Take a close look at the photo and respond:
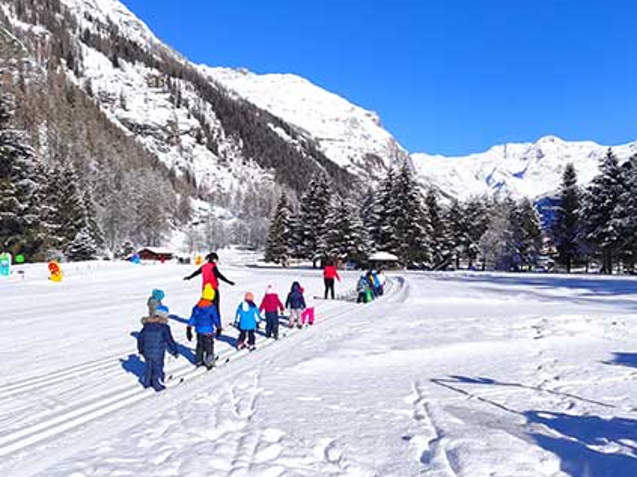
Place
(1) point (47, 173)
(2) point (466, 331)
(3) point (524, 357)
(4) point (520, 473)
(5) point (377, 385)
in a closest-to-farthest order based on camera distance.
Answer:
(4) point (520, 473)
(5) point (377, 385)
(3) point (524, 357)
(2) point (466, 331)
(1) point (47, 173)

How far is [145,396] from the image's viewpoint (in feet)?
22.2

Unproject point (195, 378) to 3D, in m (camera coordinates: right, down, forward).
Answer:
(-1.96, 2.23, 7.88)

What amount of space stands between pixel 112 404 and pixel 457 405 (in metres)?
4.38

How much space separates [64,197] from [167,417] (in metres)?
50.3

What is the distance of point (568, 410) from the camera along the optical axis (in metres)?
5.74

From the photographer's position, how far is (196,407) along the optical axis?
627 cm

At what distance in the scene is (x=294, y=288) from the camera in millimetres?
13169

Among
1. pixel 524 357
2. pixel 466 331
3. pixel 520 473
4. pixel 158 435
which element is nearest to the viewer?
pixel 520 473

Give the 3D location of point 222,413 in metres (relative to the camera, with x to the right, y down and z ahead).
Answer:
(-1.17, 2.12, 5.98)

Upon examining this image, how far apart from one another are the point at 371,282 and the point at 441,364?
12.7 m

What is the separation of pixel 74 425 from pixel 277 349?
199 inches

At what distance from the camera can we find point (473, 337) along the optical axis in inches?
424

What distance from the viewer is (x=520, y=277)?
33.5 m

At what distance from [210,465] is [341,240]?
49.9m

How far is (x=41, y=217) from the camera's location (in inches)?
1390

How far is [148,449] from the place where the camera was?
479 centimetres

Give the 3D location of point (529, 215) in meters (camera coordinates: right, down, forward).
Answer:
(23.46, -2.44, 55.23)

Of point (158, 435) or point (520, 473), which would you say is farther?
point (158, 435)

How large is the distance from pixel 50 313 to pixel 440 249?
153 ft

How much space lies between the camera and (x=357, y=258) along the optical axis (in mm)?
53715

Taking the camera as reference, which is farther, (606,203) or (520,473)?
(606,203)

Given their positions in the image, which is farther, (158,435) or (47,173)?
(47,173)
